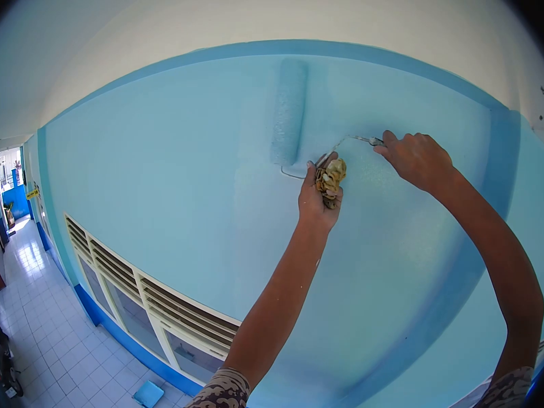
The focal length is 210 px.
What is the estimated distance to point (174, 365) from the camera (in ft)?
4.069

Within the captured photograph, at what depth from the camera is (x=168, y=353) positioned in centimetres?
116.6

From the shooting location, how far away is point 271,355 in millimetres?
278

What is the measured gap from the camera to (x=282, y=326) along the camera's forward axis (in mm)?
290

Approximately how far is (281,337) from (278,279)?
101 millimetres

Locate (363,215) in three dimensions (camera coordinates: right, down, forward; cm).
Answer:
(22.3, 2.6, 47.5)

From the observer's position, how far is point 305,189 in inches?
14.60

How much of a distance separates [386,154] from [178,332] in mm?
1269

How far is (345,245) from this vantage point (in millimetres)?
512

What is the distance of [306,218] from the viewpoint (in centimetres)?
34.7

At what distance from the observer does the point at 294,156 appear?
0.438 m

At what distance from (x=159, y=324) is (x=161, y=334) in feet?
0.452

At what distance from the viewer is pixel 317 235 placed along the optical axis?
33.7 cm

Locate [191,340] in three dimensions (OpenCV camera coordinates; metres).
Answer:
(-0.448, 0.765, 0.930)

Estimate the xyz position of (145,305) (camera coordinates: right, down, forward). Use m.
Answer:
(-0.763, 0.614, 0.992)
